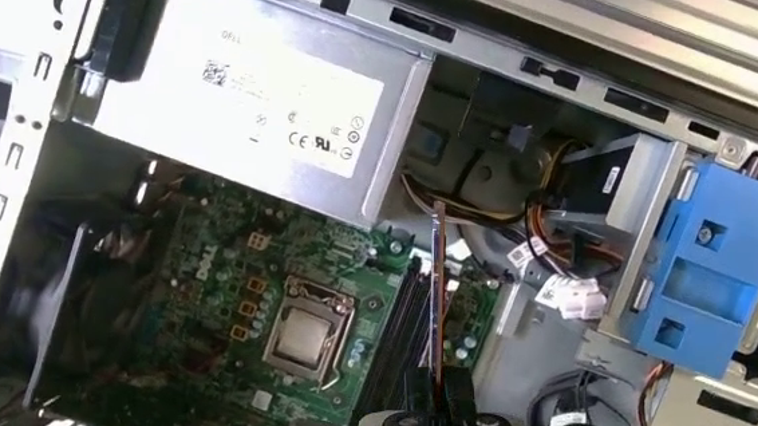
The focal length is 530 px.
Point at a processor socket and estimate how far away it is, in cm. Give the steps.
Position in the image: (316, 315)
Edge pixels: (294, 374), (323, 287)
Size in pixels = sqrt((323 - 294)^2 + (374 - 287)^2) = 92 px
Real size ≈ 6.5 cm
Distance = focal length * real size / size in pixels = 530 * 6.5 / 92 = 37.4 cm
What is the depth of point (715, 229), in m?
0.217
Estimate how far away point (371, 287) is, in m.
0.374
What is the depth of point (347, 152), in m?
0.226
